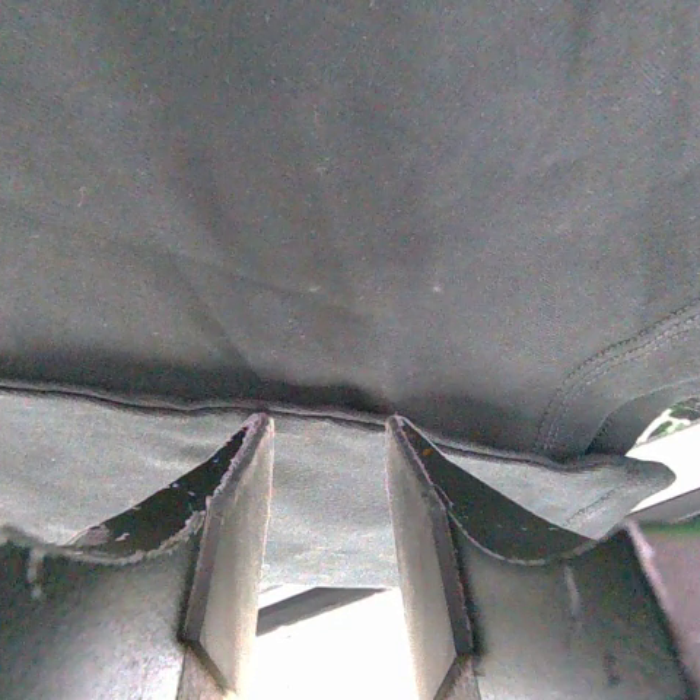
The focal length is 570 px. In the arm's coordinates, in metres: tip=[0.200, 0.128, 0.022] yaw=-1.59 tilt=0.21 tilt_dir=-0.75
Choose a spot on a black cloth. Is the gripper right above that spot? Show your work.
Black cloth: at (492, 222)
Spot straight below the gripper: (318, 384)
Offset right in the picture ≈ 0.042 m
Offset up in the picture ≈ 0.048 m
Picture right, in the arm's axes = (cos(yaw), sin(yaw)) = (cos(-1.59), sin(-1.59)) = (-0.019, -1.000)
Picture up, in the arm's axes = (-sin(yaw), cos(yaw)) = (1.000, -0.019)
Move = offset right × picture right + offset up × picture up = 0.042 × (-0.019, -1.000) + 0.048 × (1.000, -0.019) = (0.047, -0.043) m
Target = tip + move = (0.200, 0.128) + (0.047, -0.043) = (0.247, 0.085) m
Distance to move = √(0.047² + (-0.043)²) = 0.064 m
Lined up (within 0.02 m)? 0.064 ≥ 0.02, so no
